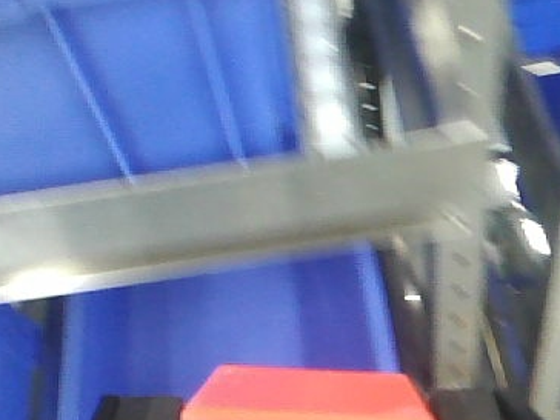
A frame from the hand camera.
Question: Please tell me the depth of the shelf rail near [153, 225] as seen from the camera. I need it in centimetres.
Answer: Looks like 51.1 centimetres.

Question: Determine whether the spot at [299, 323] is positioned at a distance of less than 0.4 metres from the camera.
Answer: Nope.

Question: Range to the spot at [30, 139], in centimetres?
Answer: Estimated at 47.4 centimetres.

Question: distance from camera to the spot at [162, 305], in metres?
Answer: That's 1.047 metres.

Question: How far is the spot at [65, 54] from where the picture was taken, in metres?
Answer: It's roughly 0.425 metres from the lens.

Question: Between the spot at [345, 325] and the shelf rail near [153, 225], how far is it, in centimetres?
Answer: It comes to 47.8 centimetres.

